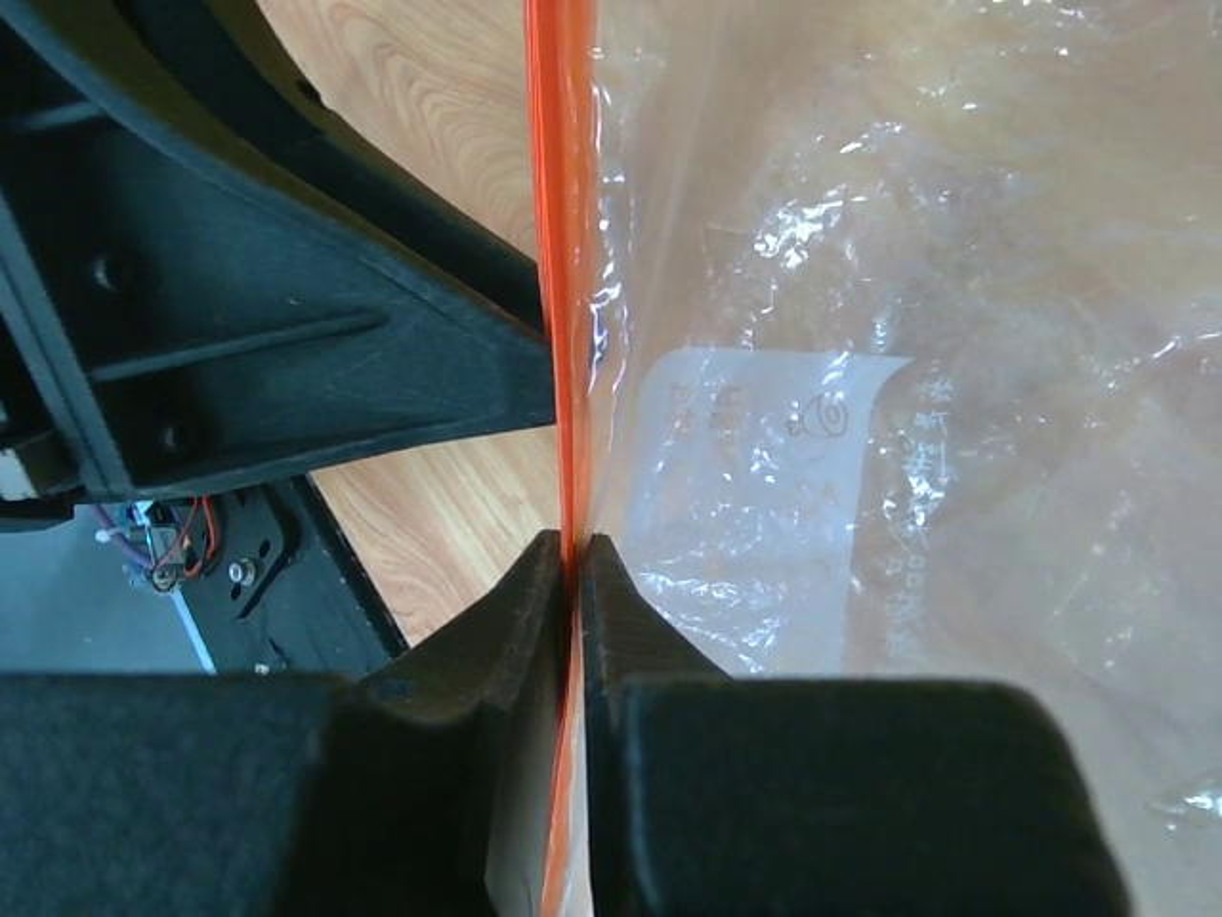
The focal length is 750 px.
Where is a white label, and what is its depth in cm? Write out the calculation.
Location: (753, 438)
Edge pixels: (633, 494), (855, 520)
Apparent size = √((855 - 633)² + (520 - 494)²) = 224 px
Actual size ≈ 7.5 cm
Depth = focal length · actual size / apparent size = 750 · 7.5 / 224 = 25.1 cm
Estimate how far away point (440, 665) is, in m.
0.08
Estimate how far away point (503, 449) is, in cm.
29.2
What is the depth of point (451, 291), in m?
0.12
